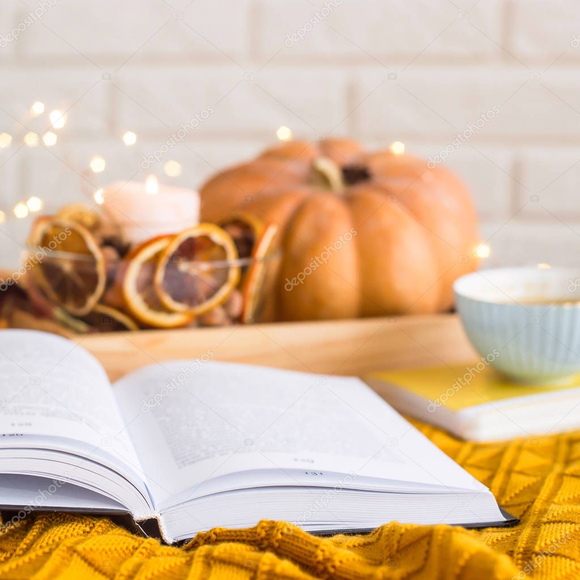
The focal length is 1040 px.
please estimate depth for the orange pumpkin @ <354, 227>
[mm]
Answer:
738 millimeters.
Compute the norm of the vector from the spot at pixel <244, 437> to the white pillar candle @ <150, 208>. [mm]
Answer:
199 millimeters.
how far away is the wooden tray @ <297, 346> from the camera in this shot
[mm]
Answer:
684 millimeters.
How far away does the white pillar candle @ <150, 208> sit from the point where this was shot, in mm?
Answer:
666 millimeters.
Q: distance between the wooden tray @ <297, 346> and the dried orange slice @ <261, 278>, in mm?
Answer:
53 millimeters.
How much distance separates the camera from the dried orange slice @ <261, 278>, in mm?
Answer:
699 millimeters.
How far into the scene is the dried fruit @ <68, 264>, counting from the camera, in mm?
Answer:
655 millimeters.
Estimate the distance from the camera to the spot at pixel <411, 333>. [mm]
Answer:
702 millimeters.
